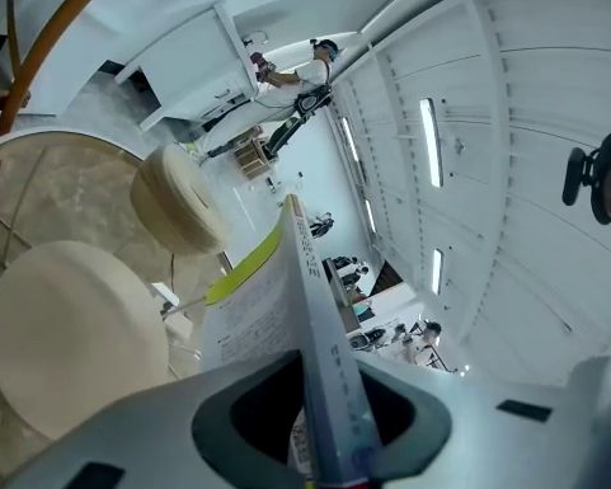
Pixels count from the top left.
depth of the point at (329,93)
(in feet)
4.8 feet
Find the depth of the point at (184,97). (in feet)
3.0 feet
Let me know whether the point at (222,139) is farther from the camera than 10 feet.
No
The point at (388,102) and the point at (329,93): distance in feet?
6.9 feet
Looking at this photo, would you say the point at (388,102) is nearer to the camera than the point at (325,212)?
Yes
